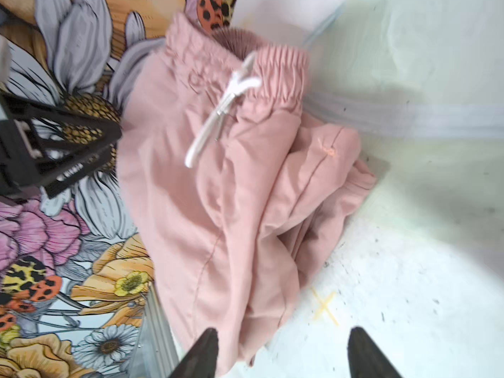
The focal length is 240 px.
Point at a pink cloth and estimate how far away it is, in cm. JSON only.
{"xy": [240, 220], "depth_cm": 13.6}
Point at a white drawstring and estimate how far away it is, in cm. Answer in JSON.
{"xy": [240, 82], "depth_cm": 15.4}
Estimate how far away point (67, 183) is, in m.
0.282
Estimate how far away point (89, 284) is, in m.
0.440
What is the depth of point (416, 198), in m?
0.142
